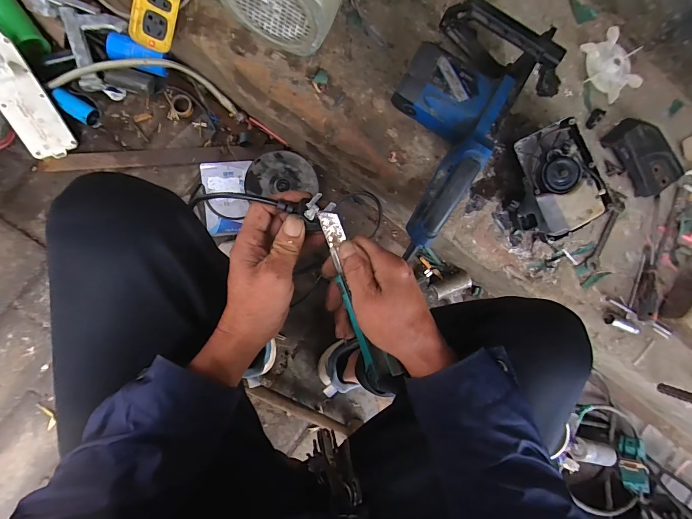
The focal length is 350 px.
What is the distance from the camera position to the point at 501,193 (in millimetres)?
674

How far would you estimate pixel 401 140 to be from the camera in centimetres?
63.5

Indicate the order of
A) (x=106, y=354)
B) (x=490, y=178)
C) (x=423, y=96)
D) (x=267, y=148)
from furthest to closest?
(x=267, y=148), (x=490, y=178), (x=423, y=96), (x=106, y=354)

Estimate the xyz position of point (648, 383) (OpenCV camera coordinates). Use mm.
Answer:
(640, 262, 738)

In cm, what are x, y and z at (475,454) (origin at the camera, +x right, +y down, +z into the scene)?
(10.5, 15.8, 28.4)

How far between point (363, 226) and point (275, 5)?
0.442m

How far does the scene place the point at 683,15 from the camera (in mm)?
642

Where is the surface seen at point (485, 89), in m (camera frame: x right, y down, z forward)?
(0.217, -0.264, 0.543)

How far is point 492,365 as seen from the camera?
0.304 meters

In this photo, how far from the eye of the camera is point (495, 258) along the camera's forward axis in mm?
686

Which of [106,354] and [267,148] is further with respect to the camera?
[267,148]

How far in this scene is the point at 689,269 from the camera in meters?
0.728

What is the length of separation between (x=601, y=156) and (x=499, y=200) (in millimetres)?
246

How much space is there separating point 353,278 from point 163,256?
161mm

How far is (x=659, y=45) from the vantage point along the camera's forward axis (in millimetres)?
701

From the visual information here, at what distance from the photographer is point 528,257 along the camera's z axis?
2.257ft

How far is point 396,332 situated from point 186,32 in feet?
2.039

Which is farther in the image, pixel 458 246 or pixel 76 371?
pixel 458 246

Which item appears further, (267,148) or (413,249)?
(267,148)

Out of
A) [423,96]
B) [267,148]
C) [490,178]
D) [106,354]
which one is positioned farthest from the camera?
[267,148]

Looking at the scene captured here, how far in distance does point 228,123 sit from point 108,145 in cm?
24.2

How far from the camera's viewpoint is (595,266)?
69.5cm

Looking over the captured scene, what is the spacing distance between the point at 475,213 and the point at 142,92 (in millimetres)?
692
